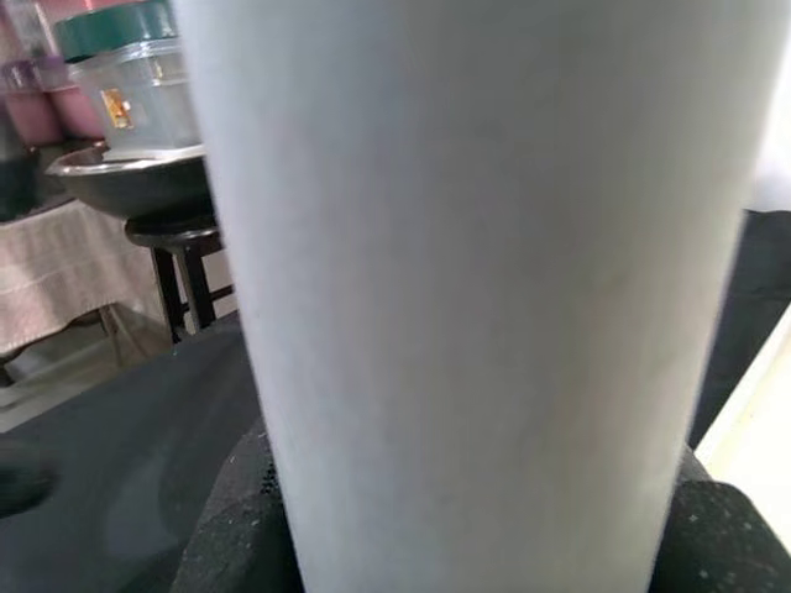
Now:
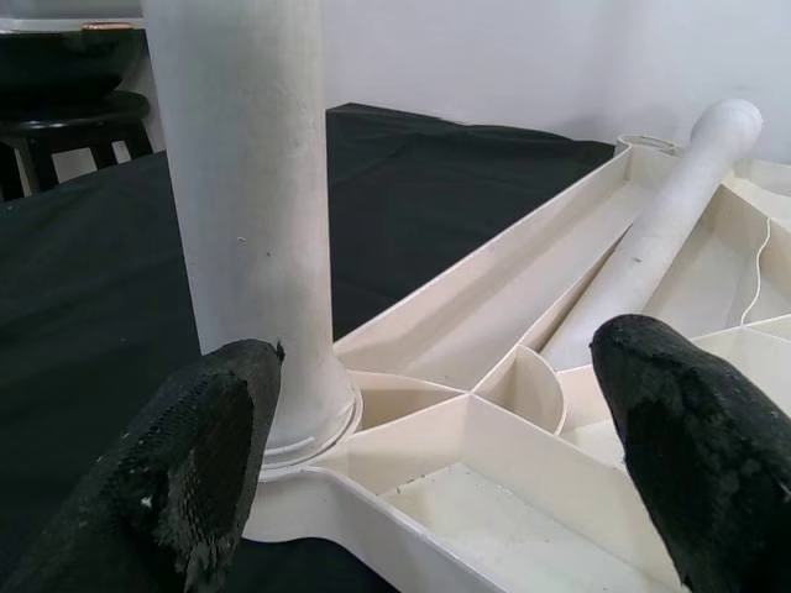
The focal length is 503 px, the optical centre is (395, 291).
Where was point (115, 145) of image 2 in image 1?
hidden
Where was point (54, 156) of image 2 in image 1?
[204, 258]
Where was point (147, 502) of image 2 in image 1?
on the gripper
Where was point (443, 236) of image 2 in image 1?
hidden
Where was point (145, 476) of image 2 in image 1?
on the gripper
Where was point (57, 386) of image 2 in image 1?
out of view
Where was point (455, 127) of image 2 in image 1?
hidden
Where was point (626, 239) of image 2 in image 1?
out of view
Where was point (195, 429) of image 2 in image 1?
on the gripper
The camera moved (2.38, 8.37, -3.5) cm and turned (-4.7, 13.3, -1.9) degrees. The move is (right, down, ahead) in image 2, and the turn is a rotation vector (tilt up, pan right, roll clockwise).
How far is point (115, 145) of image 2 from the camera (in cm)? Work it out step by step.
Same point in image 1: hidden, so can't triangulate
Depth by eye ≈ 89.8 cm
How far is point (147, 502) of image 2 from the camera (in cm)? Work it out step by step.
Same point in image 1: it moves with the camera, so can't triangulate
Depth by eye ≈ 5.9 cm
